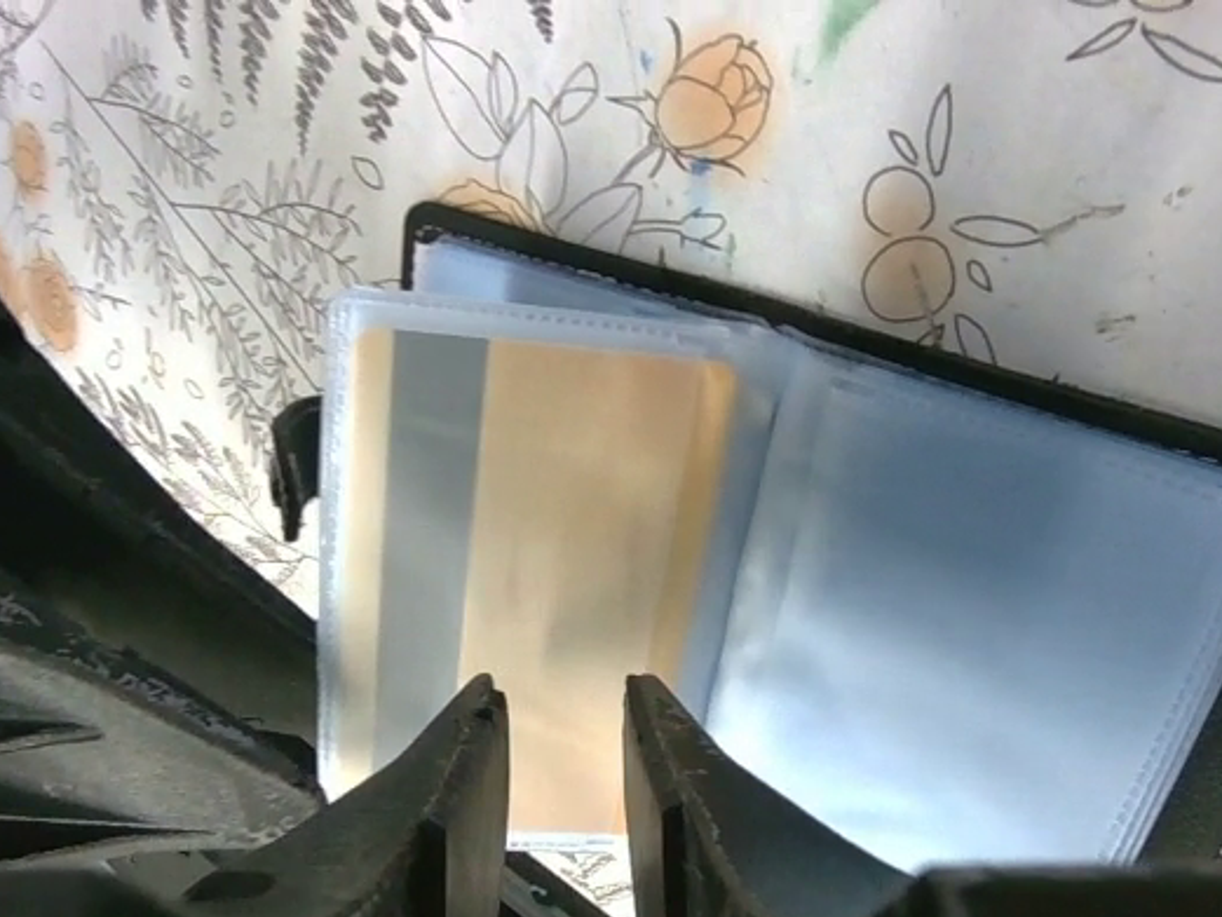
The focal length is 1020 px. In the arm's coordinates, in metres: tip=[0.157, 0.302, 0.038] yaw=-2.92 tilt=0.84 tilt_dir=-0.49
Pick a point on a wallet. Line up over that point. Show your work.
Wallet: pixel (1005, 603)
Spot straight below the gripper: (628, 663)
Gap right in the picture ≈ 0.052 m
Gap up in the picture ≈ 0.020 m
Picture right, in the arm's axes = (cos(yaw), sin(yaw)) = (cos(-2.92), sin(-2.92)) = (-0.976, -0.220)
Picture up, in the arm's axes = (-sin(yaw), cos(yaw)) = (0.220, -0.976)
Move = gap right × picture right + gap up × picture up = 0.052 × (-0.976, -0.220) + 0.020 × (0.220, -0.976) = (-0.046, -0.031) m
New position = tip + move = (0.157, 0.302) + (-0.046, -0.031) = (0.111, 0.271) m
Length of the move = √((-0.046)² + (-0.031)²) = 0.055 m
Already lined up (within 0.02 m)? 0.055 ≥ 0.02, so no
